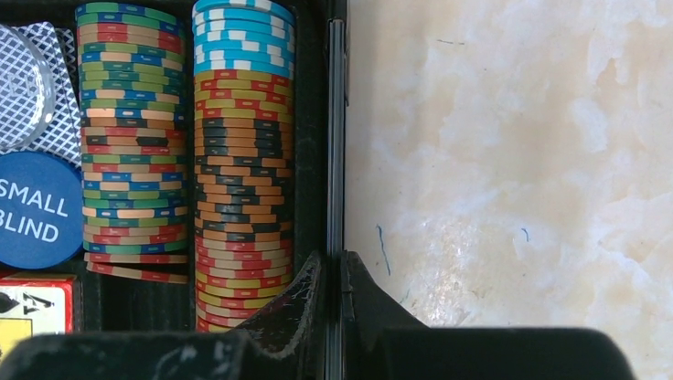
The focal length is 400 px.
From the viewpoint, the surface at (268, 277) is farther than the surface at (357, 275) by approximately 33 millimetres.
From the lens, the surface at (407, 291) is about 185 millimetres away.
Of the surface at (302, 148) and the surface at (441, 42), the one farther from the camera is the surface at (441, 42).
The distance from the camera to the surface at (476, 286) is 183 millimetres.
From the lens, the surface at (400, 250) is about 185 millimetres away.
